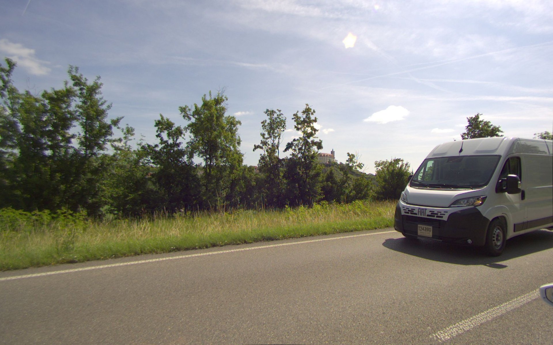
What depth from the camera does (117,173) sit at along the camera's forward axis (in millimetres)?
19267

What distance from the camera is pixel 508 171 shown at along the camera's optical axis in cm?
722

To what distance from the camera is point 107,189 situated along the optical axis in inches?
648

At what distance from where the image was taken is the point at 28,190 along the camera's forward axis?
15094 mm

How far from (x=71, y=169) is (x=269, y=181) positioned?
573 inches

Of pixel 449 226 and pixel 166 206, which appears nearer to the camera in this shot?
pixel 449 226

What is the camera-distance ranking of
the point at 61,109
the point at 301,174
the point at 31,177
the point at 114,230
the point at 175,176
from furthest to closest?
the point at 301,174, the point at 175,176, the point at 61,109, the point at 31,177, the point at 114,230

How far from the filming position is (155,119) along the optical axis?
2118cm

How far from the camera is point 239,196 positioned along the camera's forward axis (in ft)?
77.8

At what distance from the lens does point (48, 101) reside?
1648 cm

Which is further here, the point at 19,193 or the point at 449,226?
the point at 19,193

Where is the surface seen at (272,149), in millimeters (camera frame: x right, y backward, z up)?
(-587, -29056, 2465)

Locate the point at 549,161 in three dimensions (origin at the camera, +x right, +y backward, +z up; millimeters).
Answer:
(6820, -7132, 309)

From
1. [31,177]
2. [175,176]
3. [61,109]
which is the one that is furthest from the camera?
[175,176]

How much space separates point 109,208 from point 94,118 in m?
6.09

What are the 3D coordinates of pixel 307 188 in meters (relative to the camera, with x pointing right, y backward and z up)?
(2.56, -25.51, -1.17)

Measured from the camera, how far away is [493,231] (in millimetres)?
5976

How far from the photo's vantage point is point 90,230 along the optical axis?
11.2 meters

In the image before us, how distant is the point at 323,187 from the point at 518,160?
69.3 ft

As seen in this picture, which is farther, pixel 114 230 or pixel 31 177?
pixel 31 177

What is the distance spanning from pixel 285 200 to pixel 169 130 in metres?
12.4

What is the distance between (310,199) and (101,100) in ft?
56.0

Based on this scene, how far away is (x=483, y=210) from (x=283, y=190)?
865 inches
